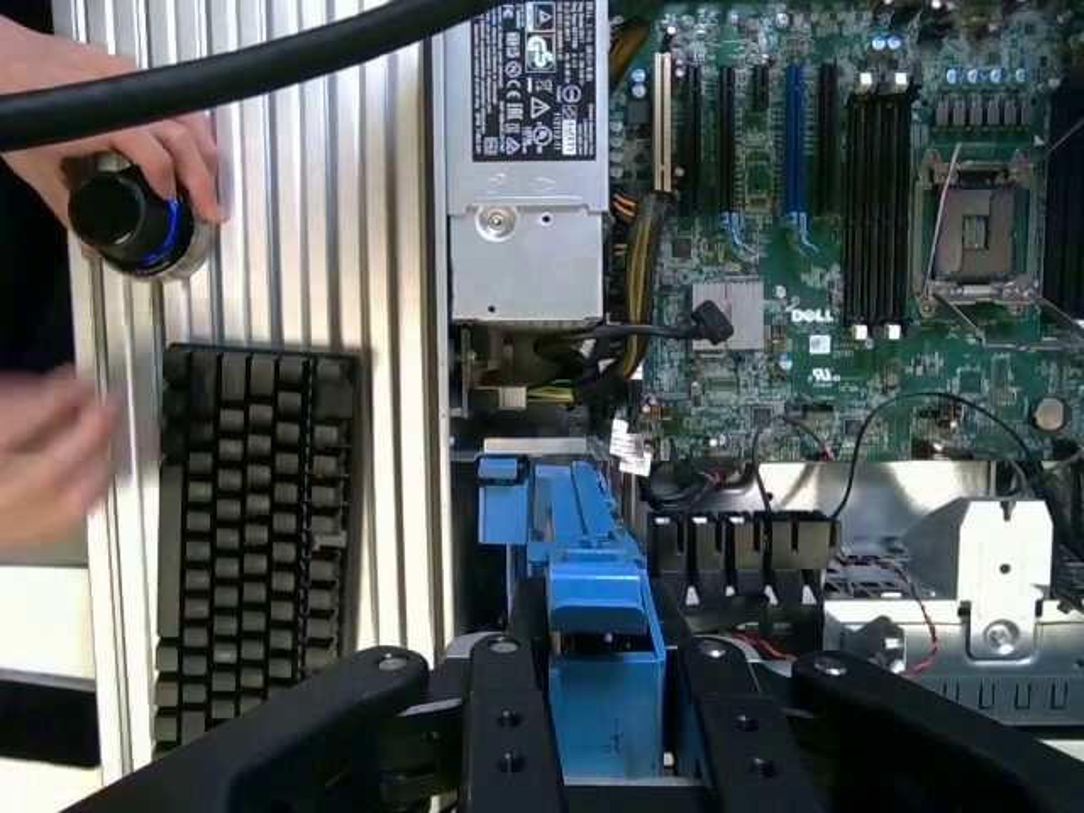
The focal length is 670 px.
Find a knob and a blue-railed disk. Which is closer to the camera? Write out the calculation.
Knob: at (116, 219), depth ≈ 39.1 cm
Blue-railed disk: at (603, 668), depth ≈ 11.2 cm
Depths: 11.2 < 39.1
Closer: blue-railed disk
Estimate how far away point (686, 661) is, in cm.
10.6
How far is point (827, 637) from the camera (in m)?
0.355
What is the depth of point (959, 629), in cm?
35.4
